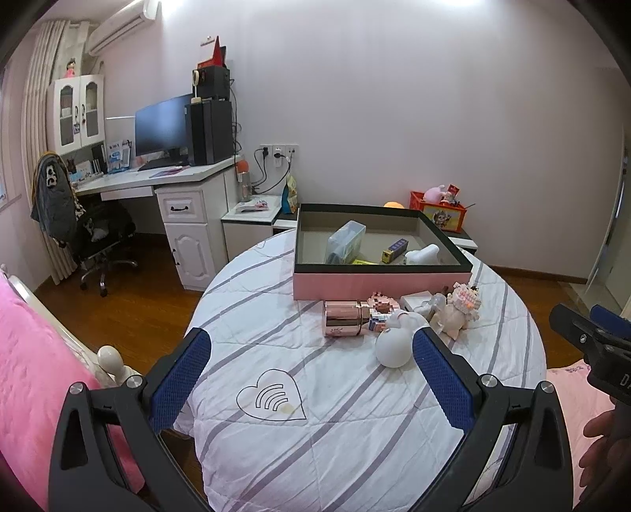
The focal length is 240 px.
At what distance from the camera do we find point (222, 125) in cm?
117.4

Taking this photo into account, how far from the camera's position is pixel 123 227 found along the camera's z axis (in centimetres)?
135.3

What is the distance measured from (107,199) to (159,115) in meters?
0.649

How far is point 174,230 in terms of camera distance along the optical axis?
1.171 m

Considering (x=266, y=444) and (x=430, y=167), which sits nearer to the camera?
(x=266, y=444)

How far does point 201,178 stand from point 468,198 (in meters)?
1.648

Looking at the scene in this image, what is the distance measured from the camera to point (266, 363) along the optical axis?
0.246 m

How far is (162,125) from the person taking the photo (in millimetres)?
1219

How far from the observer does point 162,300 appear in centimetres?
130.6

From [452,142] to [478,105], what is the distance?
1.168 feet

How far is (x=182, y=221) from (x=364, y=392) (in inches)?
47.95

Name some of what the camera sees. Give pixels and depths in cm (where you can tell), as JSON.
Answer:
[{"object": "pink box", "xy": [378, 282], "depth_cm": 32.8}, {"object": "small dark-and-yellow carton", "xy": [395, 250], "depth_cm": 42.2}, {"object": "white rounded figurine", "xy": [396, 342], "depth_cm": 23.6}, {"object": "rose-gold cylinder", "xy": [346, 318], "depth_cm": 26.9}, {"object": "clear plastic case", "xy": [346, 245]}, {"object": "round worktop", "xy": [355, 413], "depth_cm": 19.8}]

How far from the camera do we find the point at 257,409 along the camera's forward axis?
0.199 metres

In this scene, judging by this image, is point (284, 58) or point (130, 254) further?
point (130, 254)

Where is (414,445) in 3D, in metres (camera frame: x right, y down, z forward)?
(0.098, 0.174, 0.161)

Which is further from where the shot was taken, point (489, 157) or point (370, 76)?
point (489, 157)

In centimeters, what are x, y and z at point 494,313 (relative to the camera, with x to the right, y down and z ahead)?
(30.2, 8.8, 30.5)

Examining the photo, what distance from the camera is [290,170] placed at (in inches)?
58.04
